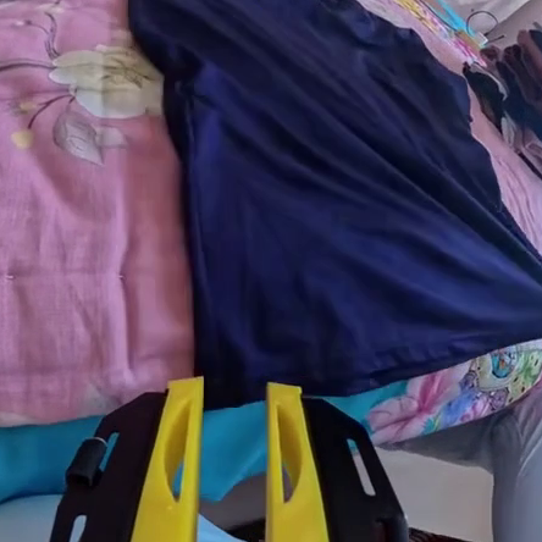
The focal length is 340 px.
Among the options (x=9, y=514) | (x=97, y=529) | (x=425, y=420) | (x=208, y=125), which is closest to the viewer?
(x=97, y=529)

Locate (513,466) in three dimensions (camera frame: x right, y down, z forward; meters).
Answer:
(0.398, 0.271, 0.407)

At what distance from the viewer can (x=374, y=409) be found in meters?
0.281

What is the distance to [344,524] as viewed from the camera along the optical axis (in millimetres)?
61

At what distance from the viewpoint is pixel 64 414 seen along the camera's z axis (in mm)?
149

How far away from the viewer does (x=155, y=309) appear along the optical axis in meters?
0.189

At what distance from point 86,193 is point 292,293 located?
14.2 cm

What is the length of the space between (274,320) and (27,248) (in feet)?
0.498

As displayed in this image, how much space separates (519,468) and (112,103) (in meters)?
0.664

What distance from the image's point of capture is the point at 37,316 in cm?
15.4

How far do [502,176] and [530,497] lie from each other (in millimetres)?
512

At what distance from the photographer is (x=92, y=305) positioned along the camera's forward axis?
0.554 ft

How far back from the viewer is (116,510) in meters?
0.057

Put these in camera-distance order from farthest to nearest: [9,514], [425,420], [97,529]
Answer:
[425,420] > [9,514] > [97,529]

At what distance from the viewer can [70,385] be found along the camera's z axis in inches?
6.04

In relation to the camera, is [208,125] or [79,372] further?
[208,125]

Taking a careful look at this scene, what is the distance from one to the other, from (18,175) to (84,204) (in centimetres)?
5.0

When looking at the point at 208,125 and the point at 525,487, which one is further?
the point at 525,487

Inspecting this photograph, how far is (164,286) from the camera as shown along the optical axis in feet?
0.643

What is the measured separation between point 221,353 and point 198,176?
116 mm

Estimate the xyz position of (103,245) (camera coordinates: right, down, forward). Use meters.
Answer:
(-0.093, -0.018, 0.184)

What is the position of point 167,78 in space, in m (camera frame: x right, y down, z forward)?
(-0.076, -0.159, 0.256)
